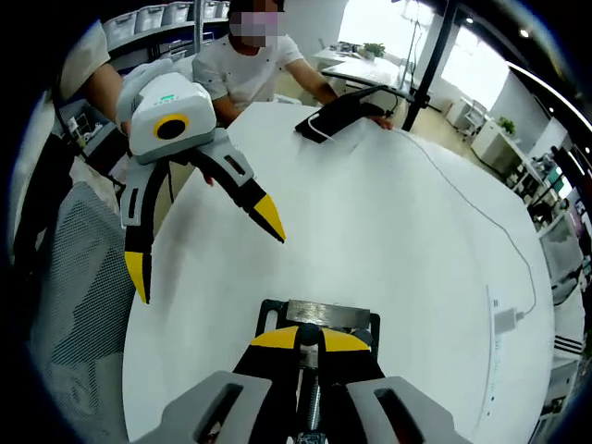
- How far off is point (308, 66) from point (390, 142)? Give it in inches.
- 17.5 inches
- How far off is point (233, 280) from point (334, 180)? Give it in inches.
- 8.7 inches
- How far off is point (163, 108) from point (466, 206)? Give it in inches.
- 21.3 inches
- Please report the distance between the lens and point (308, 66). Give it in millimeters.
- 517 millimeters
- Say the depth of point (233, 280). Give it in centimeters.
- 21.7 centimeters
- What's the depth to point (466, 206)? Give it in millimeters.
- 344 millimeters
